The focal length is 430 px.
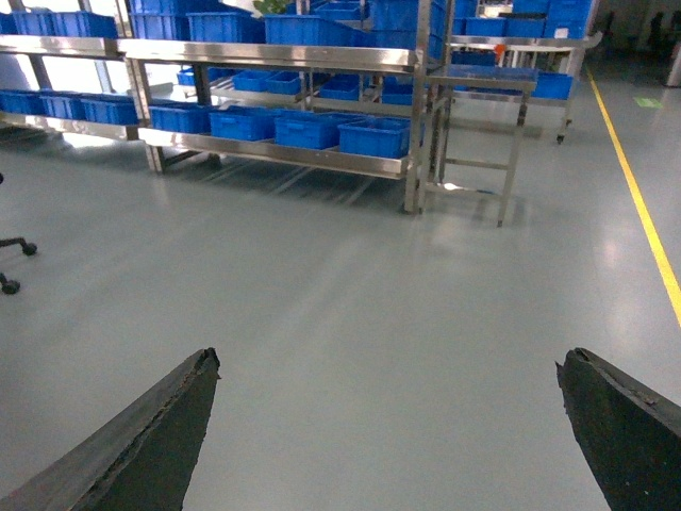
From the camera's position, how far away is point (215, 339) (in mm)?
1599

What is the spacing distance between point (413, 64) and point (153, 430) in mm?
2302

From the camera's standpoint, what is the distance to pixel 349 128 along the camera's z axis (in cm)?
235.2

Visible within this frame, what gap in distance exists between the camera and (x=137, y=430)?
0.071 metres

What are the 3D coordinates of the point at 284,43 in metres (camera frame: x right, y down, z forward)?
(-0.335, -1.189, 2.286)

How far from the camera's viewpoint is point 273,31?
89.92 inches

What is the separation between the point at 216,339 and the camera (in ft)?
5.248

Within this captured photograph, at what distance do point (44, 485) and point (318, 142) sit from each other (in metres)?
2.541

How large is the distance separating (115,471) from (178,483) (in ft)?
0.072

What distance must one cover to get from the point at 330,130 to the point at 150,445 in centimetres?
260.8

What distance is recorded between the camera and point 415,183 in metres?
2.470

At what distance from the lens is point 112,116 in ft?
9.596

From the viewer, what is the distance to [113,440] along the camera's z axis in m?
0.070

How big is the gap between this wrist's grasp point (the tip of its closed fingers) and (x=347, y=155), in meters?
2.377

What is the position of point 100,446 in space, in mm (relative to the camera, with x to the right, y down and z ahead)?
(-40, 29, 68)

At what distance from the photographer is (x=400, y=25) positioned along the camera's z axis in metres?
2.421

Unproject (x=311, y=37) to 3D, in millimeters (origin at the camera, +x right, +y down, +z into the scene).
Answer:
(-187, -1180, 2216)
